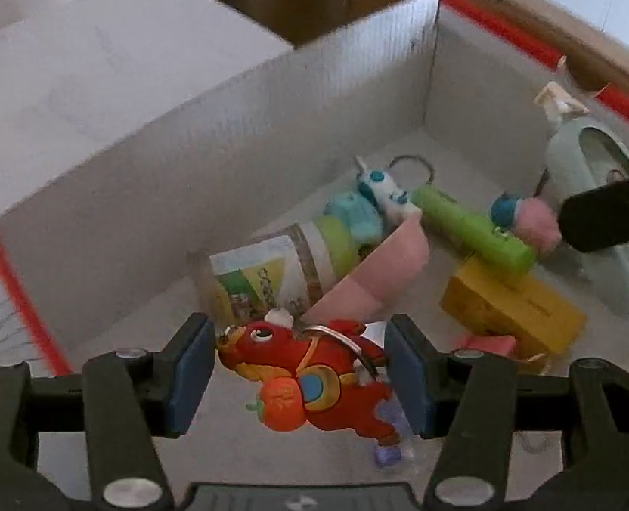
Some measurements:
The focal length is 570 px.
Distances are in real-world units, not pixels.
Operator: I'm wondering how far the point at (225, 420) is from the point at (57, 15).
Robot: Around 41 cm.
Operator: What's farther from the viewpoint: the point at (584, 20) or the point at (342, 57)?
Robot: The more distant is the point at (584, 20).
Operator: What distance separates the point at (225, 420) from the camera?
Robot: The point at (225, 420) sits about 25 cm away.
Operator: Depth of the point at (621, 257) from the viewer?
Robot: 14 cm, roughly.
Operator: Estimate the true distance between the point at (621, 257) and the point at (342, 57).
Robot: They're about 18 cm apart.
